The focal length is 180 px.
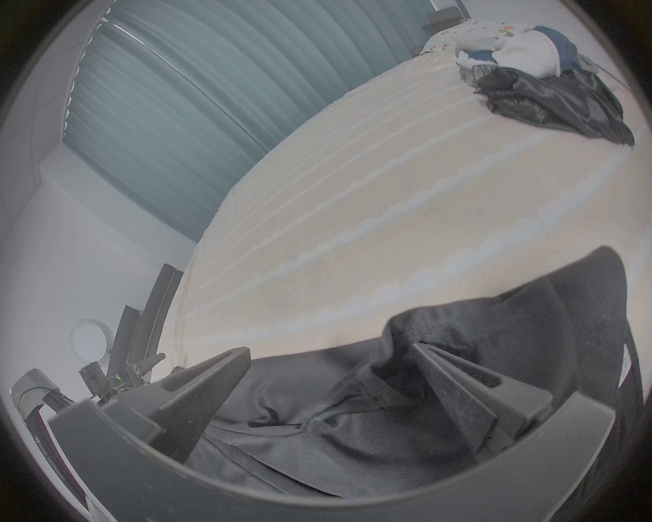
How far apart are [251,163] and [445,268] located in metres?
1.702

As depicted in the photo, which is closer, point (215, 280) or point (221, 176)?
point (215, 280)

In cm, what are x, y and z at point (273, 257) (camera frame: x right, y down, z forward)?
(-7.9, -0.7, 26.4)

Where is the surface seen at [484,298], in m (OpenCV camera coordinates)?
(0.096, 0.022, 0.083)

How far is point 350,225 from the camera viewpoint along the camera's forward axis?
0.634 feet

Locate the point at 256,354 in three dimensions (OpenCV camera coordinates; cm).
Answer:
(-8.1, 10.8, 18.4)

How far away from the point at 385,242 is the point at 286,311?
0.126 m

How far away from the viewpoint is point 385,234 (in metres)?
0.158

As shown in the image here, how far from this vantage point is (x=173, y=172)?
4.227 ft

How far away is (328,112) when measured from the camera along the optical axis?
0.657m

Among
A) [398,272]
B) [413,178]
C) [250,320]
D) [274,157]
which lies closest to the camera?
[398,272]

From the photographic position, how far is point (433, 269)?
11.6 centimetres

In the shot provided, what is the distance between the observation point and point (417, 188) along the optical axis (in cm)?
15.9

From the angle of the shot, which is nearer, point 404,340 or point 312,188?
point 404,340

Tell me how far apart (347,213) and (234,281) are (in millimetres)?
256

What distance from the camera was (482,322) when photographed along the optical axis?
0.243ft

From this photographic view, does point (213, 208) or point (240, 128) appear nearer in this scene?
point (240, 128)

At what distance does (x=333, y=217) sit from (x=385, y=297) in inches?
4.96

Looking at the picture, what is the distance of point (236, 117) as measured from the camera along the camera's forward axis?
1.043 meters

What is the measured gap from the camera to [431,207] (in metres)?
0.139

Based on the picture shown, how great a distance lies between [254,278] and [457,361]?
273 mm

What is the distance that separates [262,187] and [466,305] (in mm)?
638

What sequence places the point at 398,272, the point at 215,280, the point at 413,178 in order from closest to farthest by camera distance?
the point at 398,272 < the point at 413,178 < the point at 215,280
